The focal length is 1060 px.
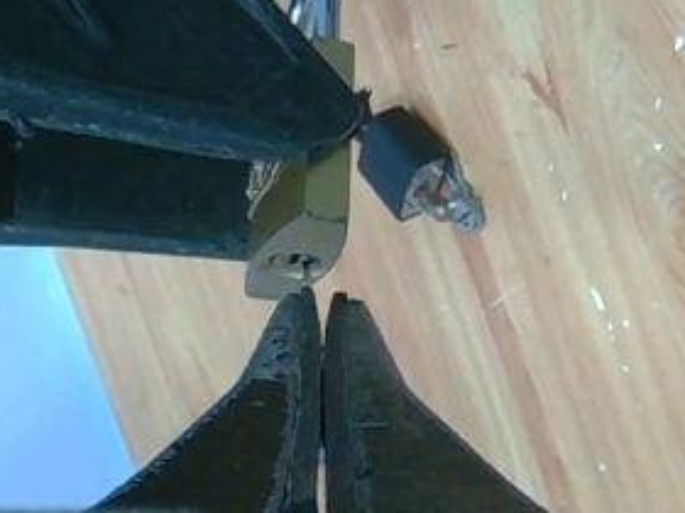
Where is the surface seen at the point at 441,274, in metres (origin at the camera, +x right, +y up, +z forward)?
(0.040, -0.007, 0.436)

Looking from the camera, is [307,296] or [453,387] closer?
[307,296]

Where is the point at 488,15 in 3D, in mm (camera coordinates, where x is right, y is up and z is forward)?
(51, 85, 367)

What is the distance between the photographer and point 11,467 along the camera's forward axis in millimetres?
762

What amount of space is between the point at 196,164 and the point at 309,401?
91 mm

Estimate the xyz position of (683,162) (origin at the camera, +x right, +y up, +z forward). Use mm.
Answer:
(106, 29, 327)

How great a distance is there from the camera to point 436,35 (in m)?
0.39

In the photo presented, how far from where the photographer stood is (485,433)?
0.45 meters

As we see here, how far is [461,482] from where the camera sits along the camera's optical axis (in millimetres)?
85

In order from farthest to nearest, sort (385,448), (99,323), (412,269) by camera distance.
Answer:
(99,323)
(412,269)
(385,448)

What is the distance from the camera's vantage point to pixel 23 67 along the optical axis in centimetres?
13.8

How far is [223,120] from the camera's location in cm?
14.6

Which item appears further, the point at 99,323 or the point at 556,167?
the point at 99,323

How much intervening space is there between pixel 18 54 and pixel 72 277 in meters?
0.64

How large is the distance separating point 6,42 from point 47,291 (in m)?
0.67

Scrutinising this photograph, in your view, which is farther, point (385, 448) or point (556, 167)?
point (556, 167)

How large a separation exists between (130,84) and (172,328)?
523 millimetres

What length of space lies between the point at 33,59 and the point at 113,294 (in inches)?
22.95

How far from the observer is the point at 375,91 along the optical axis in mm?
429

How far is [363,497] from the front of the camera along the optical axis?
0.264 feet

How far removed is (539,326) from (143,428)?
1.389ft

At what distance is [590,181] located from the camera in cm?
35.8

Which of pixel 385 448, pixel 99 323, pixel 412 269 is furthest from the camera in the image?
pixel 99 323
